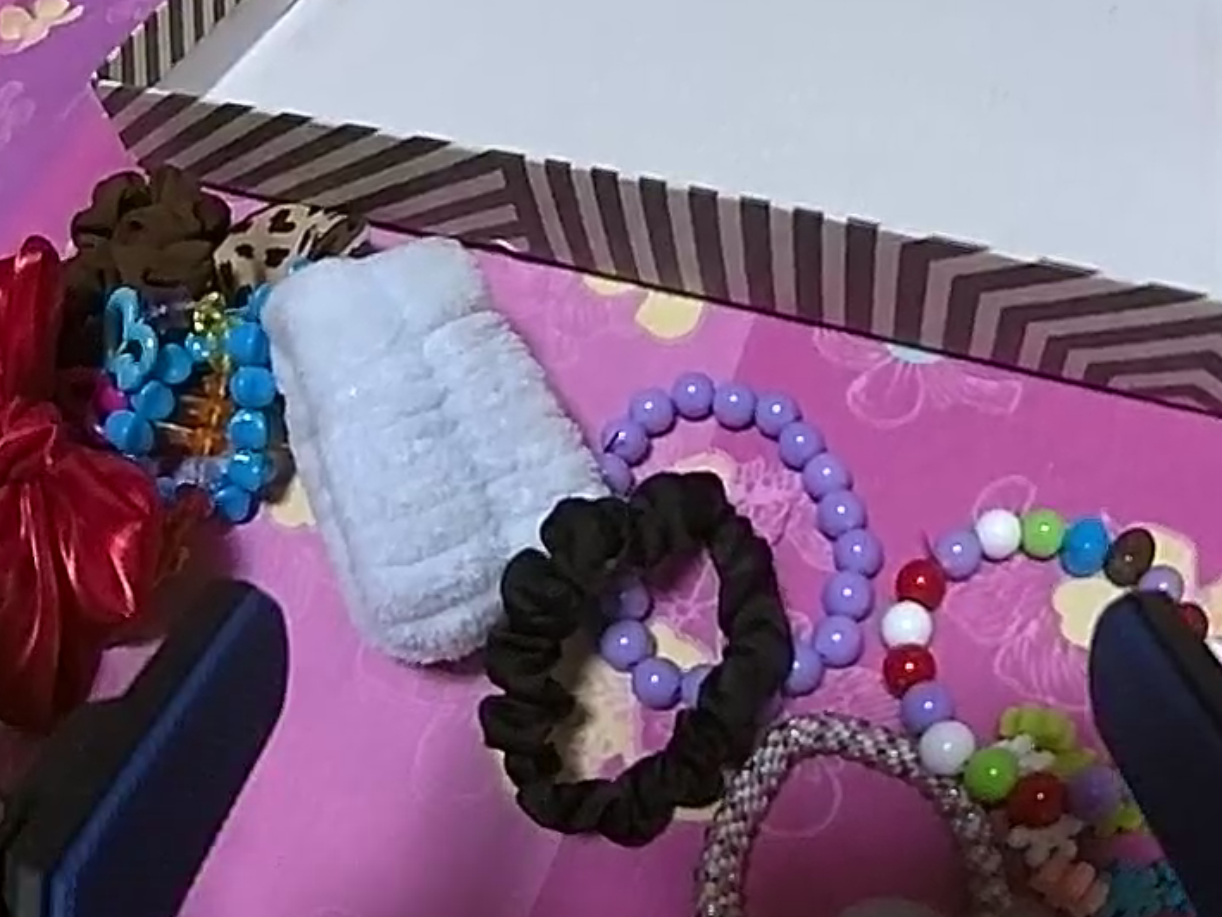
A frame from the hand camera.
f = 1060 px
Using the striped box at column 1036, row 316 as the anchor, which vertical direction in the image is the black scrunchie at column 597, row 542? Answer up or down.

Down.

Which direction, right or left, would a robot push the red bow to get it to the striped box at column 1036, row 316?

Right.

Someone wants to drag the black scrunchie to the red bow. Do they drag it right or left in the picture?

Left.

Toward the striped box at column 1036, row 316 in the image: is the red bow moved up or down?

Up.

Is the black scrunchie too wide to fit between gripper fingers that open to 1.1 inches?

Yes.

